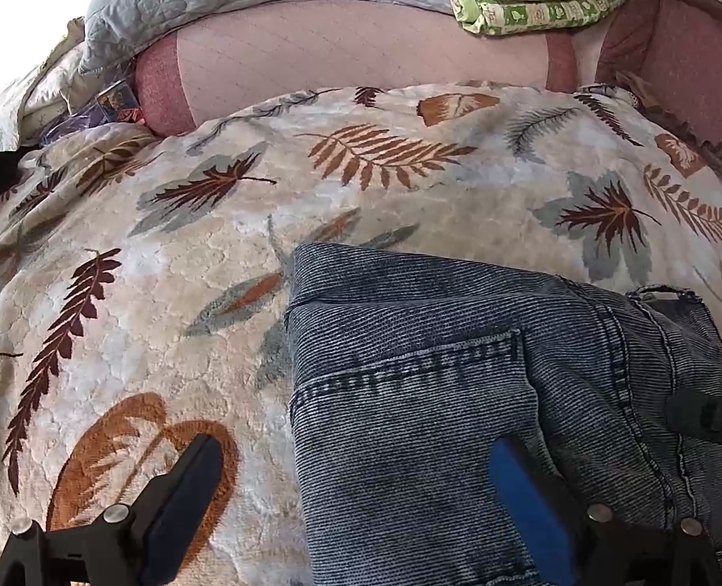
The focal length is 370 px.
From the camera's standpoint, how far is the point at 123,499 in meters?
0.131

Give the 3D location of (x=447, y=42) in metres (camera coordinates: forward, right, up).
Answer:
(0.481, 0.138, 0.410)

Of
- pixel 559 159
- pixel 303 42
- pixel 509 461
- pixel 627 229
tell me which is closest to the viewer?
pixel 509 461

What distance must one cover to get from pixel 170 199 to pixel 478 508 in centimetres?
36.5

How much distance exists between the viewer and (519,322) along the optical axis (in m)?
0.128

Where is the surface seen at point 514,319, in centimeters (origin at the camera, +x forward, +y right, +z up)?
(12.9, 5.7, -0.9)

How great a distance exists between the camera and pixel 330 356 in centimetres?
13.8

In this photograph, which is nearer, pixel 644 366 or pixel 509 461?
pixel 509 461

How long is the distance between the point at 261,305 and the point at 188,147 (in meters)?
0.329

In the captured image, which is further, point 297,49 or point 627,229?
point 297,49

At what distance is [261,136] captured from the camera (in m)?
0.395

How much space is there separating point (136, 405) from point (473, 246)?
0.242 m

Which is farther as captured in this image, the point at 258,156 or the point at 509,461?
the point at 258,156

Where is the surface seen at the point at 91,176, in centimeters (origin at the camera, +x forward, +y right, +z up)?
(38.6, -36.5, 17.3)

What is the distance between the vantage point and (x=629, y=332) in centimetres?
12.3

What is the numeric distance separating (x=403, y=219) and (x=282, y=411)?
0.170m

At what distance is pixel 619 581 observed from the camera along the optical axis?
3.9 cm

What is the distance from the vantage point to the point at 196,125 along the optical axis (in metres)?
0.505

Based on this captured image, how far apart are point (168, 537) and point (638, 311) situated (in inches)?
7.88

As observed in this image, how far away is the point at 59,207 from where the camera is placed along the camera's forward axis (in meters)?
0.346

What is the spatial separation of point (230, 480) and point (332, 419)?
0.066 m

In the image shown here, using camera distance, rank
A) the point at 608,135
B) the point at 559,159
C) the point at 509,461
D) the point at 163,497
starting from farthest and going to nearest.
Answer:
the point at 608,135, the point at 559,159, the point at 509,461, the point at 163,497

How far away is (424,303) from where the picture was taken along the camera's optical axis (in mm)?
141
